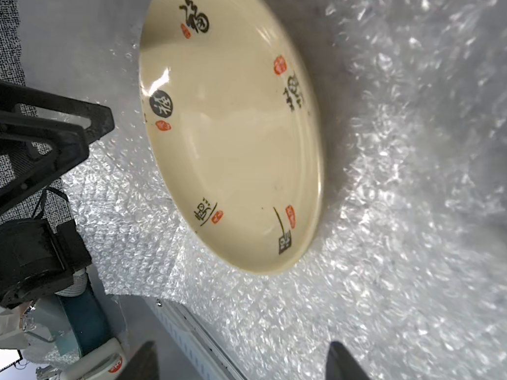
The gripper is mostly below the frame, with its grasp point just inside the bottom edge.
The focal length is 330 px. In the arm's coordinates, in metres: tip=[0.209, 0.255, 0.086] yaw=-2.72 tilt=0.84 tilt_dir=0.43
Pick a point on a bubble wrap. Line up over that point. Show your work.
Bubble wrap: pixel (447, 247)
Where the gripper would land: (381, 245)
Error right in the picture ≈ 0.024 m
Error up in the picture ≈ 0.012 m
Picture right, in the arm's axes = (cos(yaw), sin(yaw)) = (cos(-2.72), sin(-2.72)) = (-0.912, -0.409)
Picture up, in the arm's axes = (-sin(yaw), cos(yaw)) = (0.409, -0.912)
Move = error right × picture right + error up × picture up = 0.024 × (-0.912, -0.409) + 0.012 × (0.409, -0.912) = (-0.017, -0.021) m
Target = tip + move = (0.209, 0.255) + (-0.017, -0.021) = (0.192, 0.234) m
Distance to move = √((-0.017)² + (-0.021)²) = 0.027 m
Lined up before the move (within 0.02 m)? 0.027 ≥ 0.02, so no
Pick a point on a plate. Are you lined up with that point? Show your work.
Plate: pixel (233, 120)
Where the gripper would land: (381, 245)
Error right in the picture ≈ -0.089 m
Error up in the picture ≈ 0.032 m
Picture right, in the arm's axes = (cos(yaw), sin(yaw)) = (cos(-2.72), sin(-2.72)) = (-0.912, -0.409)
Picture up, in the arm's axes = (-sin(yaw), cos(yaw)) = (0.409, -0.912)
Move = error right × picture right + error up × picture up = -0.089 × (-0.912, -0.409) + 0.032 × (0.409, -0.912) = (0.094, 0.007) m
Target = tip + move = (0.209, 0.255) + (0.094, 0.007) = (0.303, 0.262) m
Distance to move = √(0.094² + 0.007²) = 0.094 m
Lined up (within 0.02 m)? 0.094 ≥ 0.02, so no
